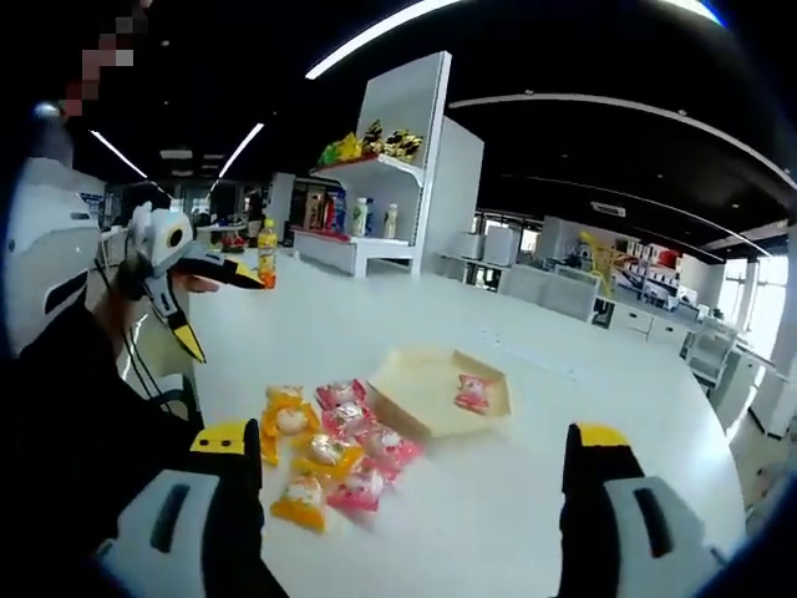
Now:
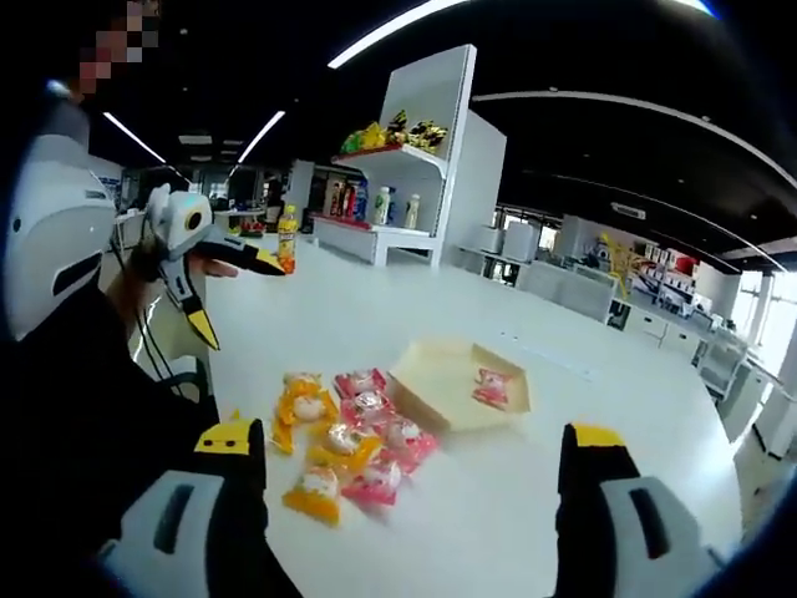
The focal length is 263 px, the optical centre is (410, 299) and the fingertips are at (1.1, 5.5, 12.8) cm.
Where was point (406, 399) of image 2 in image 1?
[387, 408]
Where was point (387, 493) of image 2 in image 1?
[370, 500]
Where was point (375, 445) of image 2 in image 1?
[357, 454]
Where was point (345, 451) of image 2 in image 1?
[327, 461]
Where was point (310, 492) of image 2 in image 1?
[295, 501]
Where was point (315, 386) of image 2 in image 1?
[297, 399]
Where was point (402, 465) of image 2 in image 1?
[384, 473]
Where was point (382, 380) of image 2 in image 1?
[363, 390]
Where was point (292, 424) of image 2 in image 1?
[275, 436]
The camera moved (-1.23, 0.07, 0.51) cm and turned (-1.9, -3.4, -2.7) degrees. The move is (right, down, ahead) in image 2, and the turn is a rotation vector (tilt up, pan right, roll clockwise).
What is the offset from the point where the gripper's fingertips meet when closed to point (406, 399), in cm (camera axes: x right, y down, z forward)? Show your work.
In image 1: (387, 408)
Lens distortion: small
Without the rotation = (387, 408) rotated by (1.9, 3.4, 2.7) degrees = (398, 397)
Parallax in x = 398 - 406 = -8 px, too small to triangulate
Depth by eye ≈ 31.3 cm
Right of the camera ≈ -0.4 cm
Down from the camera ≈ 12.5 cm
Offset = (right, down, depth) - fingertips = (-0.4, 12.5, 31.3) - (1.1, 5.5, 12.8) = (-1.5, 7.0, 18.5) cm
Between the fingers? no
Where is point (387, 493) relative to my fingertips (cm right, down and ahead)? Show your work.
In image 1: (370, 500)
Lens distortion: too large to triangulate
Depth by eye ≈ 17.4 cm
Right of the camera ≈ -1.8 cm
Down from the camera ≈ 16.1 cm
Offset = (right, down, depth) - fingertips = (-1.8, 16.1, 17.4) - (1.1, 5.5, 12.8) = (-2.9, 10.6, 4.6) cm
Between the fingers? no
